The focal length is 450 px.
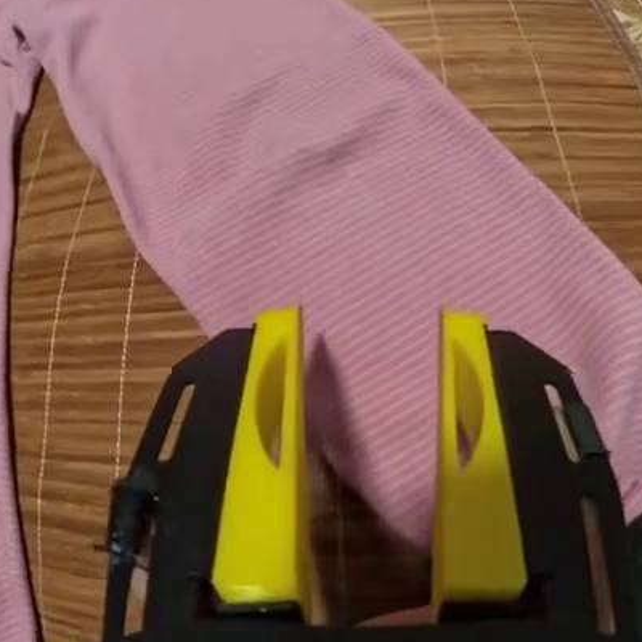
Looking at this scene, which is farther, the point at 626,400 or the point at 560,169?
the point at 560,169

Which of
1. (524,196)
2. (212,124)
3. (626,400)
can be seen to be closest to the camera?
(626,400)

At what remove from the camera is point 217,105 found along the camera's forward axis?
291 millimetres

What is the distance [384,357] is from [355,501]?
0.072 meters

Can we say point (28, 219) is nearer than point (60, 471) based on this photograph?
No

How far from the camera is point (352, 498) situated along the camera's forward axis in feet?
0.665

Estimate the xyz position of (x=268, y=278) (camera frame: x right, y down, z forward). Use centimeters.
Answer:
(-2.9, -2.3, 24.4)

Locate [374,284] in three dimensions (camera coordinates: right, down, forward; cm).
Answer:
(2.8, -1.9, 23.1)

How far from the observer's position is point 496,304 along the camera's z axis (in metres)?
0.212

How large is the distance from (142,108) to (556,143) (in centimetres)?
28.9

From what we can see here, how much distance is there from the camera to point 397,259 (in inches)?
9.14

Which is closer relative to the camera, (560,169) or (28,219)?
(560,169)

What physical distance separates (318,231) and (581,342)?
152 mm

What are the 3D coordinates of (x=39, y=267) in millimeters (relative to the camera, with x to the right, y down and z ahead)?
(-198, -38, 282)

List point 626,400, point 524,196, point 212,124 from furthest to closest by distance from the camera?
point 212,124 → point 524,196 → point 626,400

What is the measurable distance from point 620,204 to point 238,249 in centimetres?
22.3

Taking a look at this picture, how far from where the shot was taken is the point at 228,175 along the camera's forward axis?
10.65 inches

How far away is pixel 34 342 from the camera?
265mm

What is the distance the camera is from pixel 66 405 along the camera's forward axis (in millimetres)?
247

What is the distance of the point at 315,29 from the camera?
30.1 cm

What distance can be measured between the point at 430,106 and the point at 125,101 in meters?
0.228

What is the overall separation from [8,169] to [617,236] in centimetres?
44.2

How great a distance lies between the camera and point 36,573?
219mm
